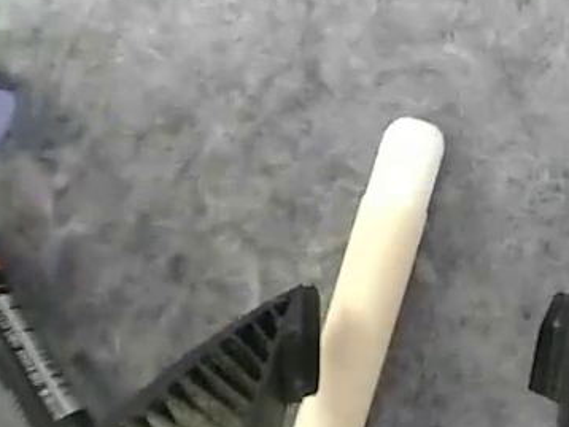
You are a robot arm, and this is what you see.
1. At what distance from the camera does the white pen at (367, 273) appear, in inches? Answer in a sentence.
The estimated depth of the white pen at (367, 273) from the camera is 5.1 inches.
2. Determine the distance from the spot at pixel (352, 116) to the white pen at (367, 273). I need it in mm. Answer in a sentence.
The vector from the spot at pixel (352, 116) to the white pen at (367, 273) has a length of 31 millimetres.
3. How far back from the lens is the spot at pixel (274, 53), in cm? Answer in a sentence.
The depth of the spot at pixel (274, 53) is 14.4 centimetres.
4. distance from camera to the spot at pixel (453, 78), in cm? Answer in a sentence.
The spot at pixel (453, 78) lies at roughly 13.2 centimetres from the camera.
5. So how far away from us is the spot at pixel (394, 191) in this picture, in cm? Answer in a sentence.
The spot at pixel (394, 191) is at a depth of 12.8 centimetres.
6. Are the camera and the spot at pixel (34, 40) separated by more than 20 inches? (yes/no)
no
